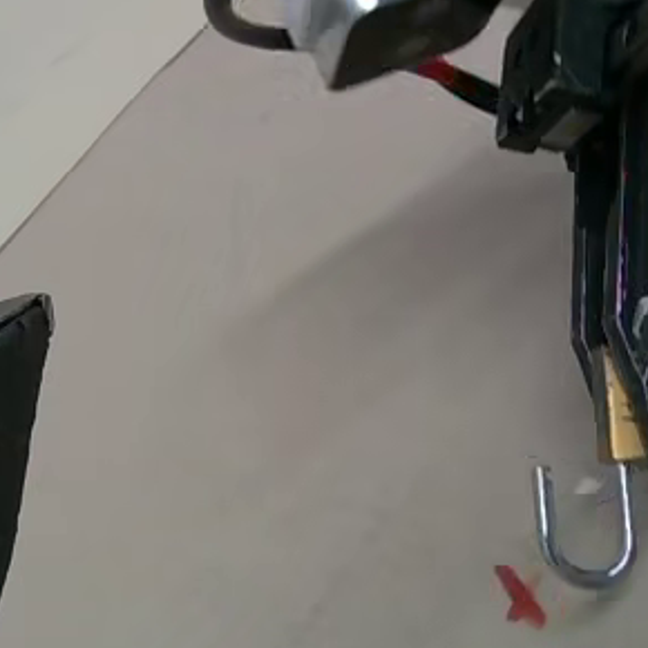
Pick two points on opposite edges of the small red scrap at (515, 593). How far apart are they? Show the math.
Physical size ≈ 1.3 cm
Opposite edges: (501, 565), (532, 627)
Size in the image = sqrt((532 - 501)^2 + (627 - 565)^2) = 69 px
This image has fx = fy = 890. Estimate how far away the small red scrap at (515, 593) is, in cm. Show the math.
Depth = focal length * physical size / size in the image = 890 * 1.3 / 69 = 16.8 cm
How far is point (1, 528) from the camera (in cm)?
8.4
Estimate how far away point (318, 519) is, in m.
0.199
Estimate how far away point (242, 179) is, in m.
0.324
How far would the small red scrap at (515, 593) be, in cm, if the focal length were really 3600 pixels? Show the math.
Depth = focal length * physical size / size in the image = 3600 * 1.3 / 69 = 67.8 cm
